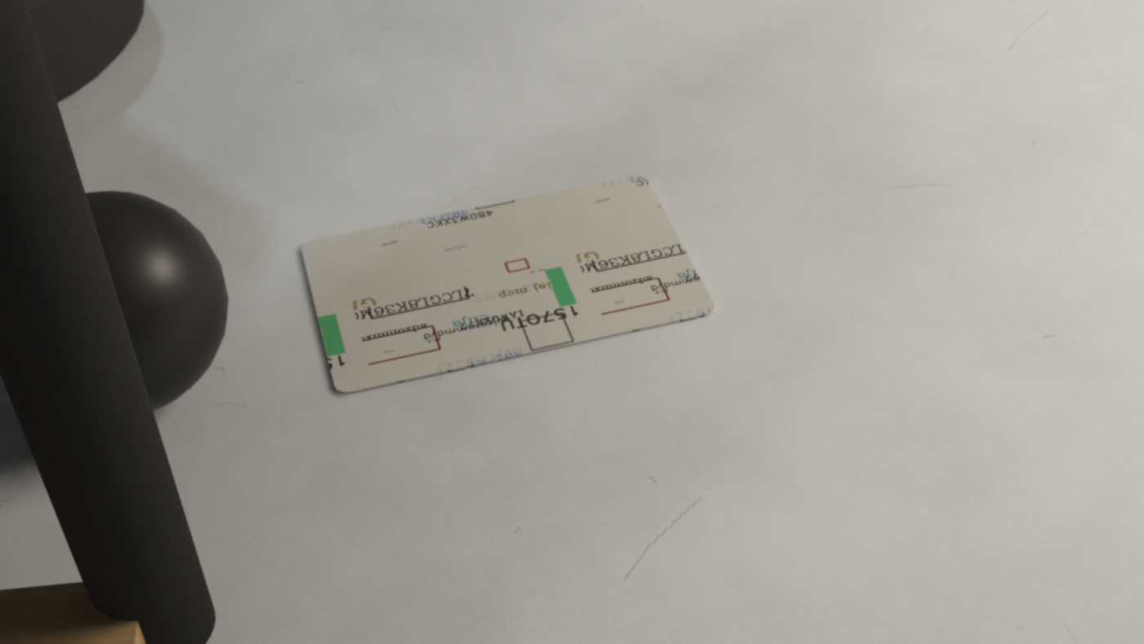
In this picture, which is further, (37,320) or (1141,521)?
(1141,521)

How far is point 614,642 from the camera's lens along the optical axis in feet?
0.901

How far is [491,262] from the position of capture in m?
0.354

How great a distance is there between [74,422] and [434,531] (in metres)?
0.085

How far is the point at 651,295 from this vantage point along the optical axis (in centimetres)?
34.4

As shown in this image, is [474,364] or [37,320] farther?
[474,364]

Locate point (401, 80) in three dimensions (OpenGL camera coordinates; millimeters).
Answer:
(-46, 66, -414)

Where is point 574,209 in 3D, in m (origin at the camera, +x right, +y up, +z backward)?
(0.000, 0.027, -0.368)

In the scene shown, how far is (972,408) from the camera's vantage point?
1.034 feet

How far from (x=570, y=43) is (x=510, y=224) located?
0.083 meters

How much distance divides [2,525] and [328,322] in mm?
81

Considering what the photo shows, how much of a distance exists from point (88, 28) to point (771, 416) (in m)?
0.217

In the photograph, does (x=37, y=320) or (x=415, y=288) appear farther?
(x=415, y=288)

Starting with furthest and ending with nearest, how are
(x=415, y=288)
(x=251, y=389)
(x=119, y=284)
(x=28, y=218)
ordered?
(x=415, y=288) → (x=251, y=389) → (x=119, y=284) → (x=28, y=218)

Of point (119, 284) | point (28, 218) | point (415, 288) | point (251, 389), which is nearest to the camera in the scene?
point (28, 218)

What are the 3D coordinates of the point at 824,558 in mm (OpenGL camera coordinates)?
(48, -45, -287)

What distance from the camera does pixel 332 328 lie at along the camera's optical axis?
1.112 feet

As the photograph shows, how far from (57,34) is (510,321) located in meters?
0.154

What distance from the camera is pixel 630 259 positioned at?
1.159 ft

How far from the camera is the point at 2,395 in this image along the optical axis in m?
0.328

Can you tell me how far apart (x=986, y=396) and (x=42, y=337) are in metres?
0.190

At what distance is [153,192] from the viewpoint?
1.248ft

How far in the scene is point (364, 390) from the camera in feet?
1.065
